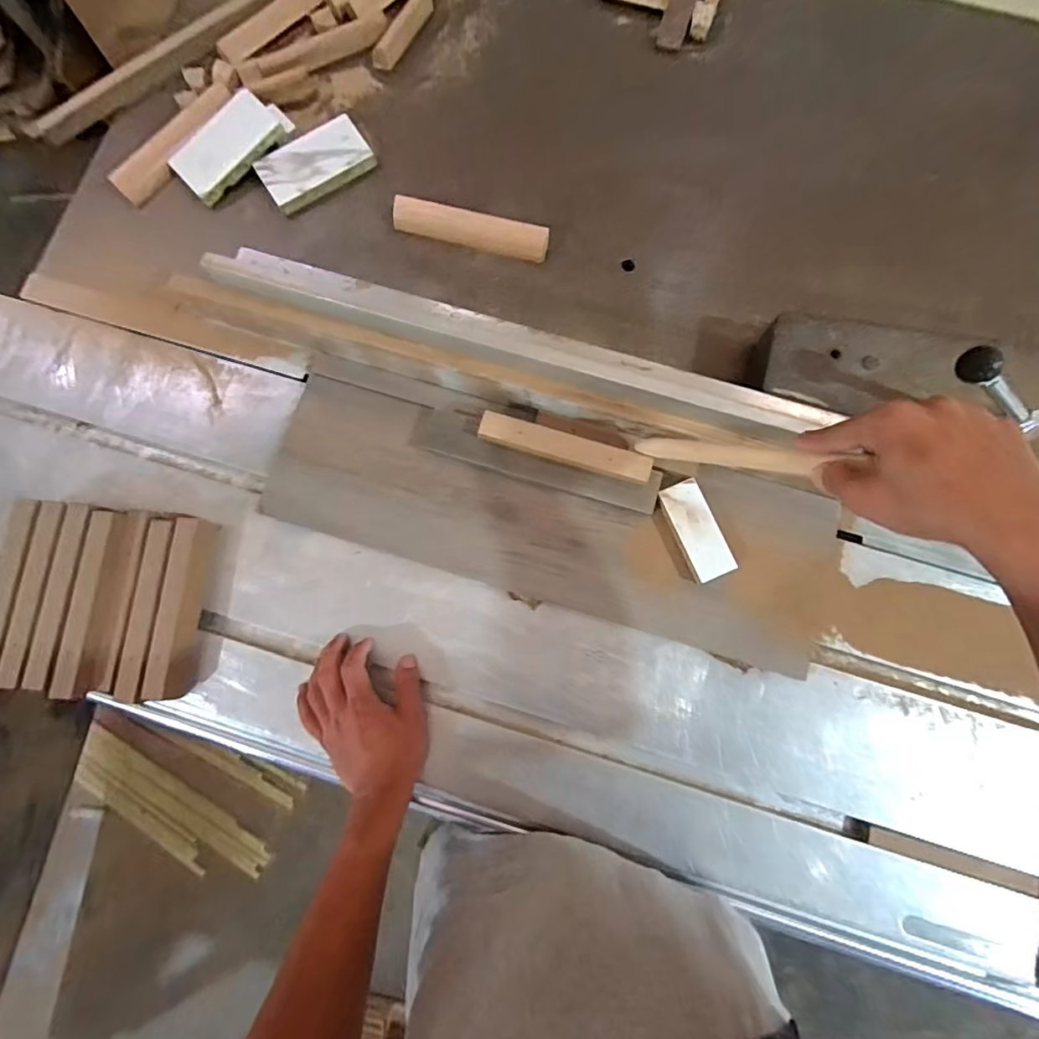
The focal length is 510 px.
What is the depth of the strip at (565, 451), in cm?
51.5
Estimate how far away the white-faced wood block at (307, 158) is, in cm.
60.7
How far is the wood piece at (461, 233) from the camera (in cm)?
58.9
